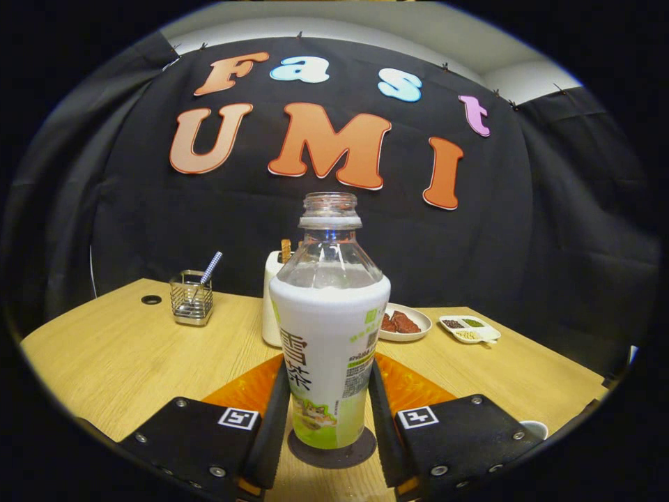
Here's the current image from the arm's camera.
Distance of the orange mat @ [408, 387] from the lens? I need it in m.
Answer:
approximately 0.09 m
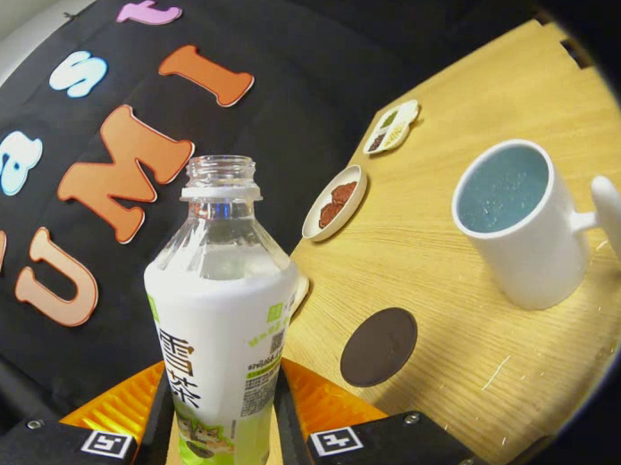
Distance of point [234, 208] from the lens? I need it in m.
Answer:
approximately 0.10 m
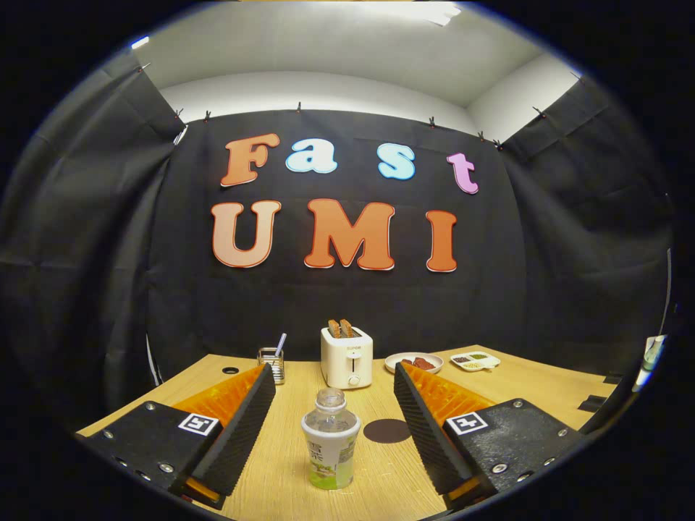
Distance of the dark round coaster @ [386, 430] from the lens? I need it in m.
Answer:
approximately 0.29 m
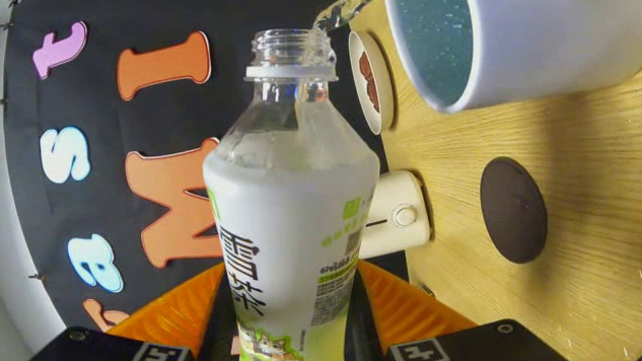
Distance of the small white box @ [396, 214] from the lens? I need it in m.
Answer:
approximately 0.42 m
